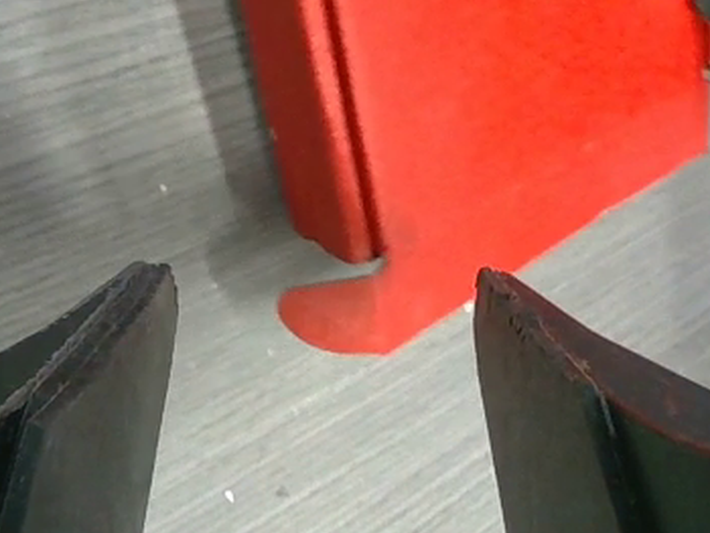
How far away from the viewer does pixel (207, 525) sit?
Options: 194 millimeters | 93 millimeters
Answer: 194 millimeters
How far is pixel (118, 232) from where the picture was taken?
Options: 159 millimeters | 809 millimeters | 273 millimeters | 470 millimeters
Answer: 159 millimeters
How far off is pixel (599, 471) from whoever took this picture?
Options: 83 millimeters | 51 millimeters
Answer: 83 millimeters
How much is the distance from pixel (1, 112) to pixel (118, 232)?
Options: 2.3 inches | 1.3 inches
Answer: 1.3 inches
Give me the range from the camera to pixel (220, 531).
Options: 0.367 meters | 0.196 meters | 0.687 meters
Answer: 0.196 meters
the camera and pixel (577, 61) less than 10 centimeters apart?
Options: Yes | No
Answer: No
